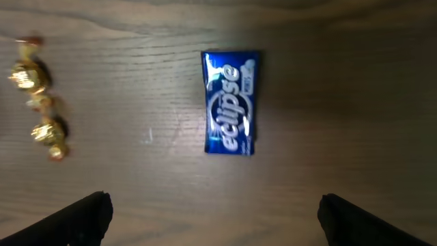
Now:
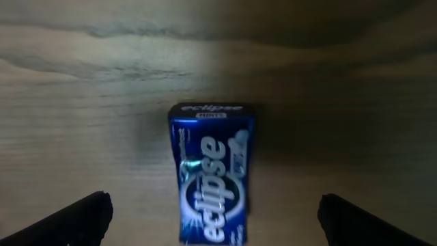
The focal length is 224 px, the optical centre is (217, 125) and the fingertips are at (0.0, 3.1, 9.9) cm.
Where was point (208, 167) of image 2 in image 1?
[227, 87]
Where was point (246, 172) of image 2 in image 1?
[253, 92]
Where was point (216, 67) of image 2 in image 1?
[233, 25]
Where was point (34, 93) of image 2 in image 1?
[109, 46]
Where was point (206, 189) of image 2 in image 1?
[225, 105]
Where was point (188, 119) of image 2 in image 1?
[215, 52]
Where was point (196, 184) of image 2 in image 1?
[219, 101]
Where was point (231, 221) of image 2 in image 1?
[242, 132]
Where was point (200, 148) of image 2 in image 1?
[222, 73]
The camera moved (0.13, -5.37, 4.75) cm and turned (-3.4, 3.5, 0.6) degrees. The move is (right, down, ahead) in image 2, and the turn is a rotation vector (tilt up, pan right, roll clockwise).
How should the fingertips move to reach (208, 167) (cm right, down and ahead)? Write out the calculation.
In image 1: (227, 87)
Lens distortion: small
Corrected for the turn = (227, 87) rotated by (3.4, -3.5, -0.6) degrees = (213, 73)
Shift in y = 73 - 167 = -94 px
Pixels from centre = 73 - 125 = -52 px
Depth = (focal length * move down - pixels from centre * move ahead) / shift = (224 * (-5.37) - (-52) * 4.75) / (-94) = (-1202.88 - (-247)) / (-94) = -955.88 / (-94) = 10.2 cm
Right of the camera = (x - centre x) * depth / focal length = (208 - 217) * 10.2 / 224 = -0.4 cm
Down from the camera = (y - centre y) * depth / focal length = (167 - 125) * 10.2 / 224 = 1.9 cm
Offset = (right, down, depth) - fingertips = (-0.4, 1.9, 10.2) - (0.0, 3.1, 9.9) = (-0.4, -1.2, 0.3) cm
Is that point where the fingertips would close? maybe
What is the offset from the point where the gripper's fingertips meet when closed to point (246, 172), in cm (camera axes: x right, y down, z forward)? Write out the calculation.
In image 1: (253, 92)
Lens distortion: small
Corrected for the turn = (253, 92) rotated by (3.4, -3.5, -0.6) degrees = (239, 78)
Shift in y = 78 - 172 = -94 px
Pixels from centre = 78 - 125 = -47 px
Depth = (focal length * move down - pixels from centre * move ahead) / shift = (224 * (-5.37) - (-47) * 4.75) / (-94) = (-1202.88 - (-223.25)) / (-94) = -979.63 / (-94) = 10.4 cm
Right of the camera = (x - centre x) * depth / focal length = (246 - 217) * 10.4 / 224 = 1.3 cm
Down from the camera = (y - centre y) * depth / focal length = (172 - 125) * 10.4 / 224 = 2.2 cm
Offset = (right, down, depth) - fingertips = (1.3, 2.2, 10.4) - (0.0, 3.1, 9.9) = (1.3, -0.9, 0.5) cm
Is that point where the fingertips would close? maybe
